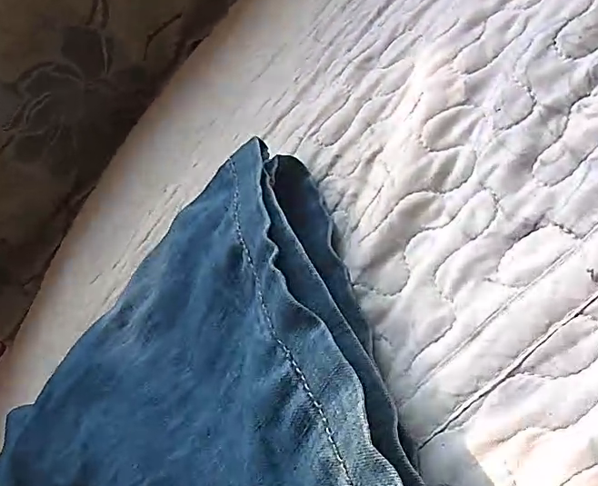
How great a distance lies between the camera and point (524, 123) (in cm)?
16.7

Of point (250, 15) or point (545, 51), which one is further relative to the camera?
point (250, 15)

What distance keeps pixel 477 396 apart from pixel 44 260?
2.045 feet

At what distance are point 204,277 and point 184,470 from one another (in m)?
0.08

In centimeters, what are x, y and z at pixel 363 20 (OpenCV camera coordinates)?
(2.9, -11.7, 27.4)

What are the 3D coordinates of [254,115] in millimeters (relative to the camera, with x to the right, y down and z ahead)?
(-27, -74, 320)

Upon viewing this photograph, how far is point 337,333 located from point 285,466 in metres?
0.04

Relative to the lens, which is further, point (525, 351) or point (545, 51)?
point (545, 51)

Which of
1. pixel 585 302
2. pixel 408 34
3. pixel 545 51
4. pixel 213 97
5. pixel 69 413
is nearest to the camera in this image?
pixel 585 302

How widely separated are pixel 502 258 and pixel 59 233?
596 mm

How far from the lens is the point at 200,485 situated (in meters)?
0.20

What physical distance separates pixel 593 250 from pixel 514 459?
0.189 feet

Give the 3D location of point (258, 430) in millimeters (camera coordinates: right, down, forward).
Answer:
(-14, 61, 176)

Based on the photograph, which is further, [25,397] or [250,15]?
[25,397]

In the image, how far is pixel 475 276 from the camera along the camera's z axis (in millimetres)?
157

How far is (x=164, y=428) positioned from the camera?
0.22 metres

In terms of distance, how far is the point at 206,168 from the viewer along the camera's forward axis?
33.8 centimetres

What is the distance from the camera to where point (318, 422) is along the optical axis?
6.18 inches

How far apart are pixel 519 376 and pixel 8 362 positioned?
685 mm

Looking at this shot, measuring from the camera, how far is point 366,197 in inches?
8.24

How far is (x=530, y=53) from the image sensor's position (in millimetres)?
176

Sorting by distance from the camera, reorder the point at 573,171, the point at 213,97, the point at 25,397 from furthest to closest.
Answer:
the point at 25,397
the point at 213,97
the point at 573,171

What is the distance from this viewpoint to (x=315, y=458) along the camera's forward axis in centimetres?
15.3
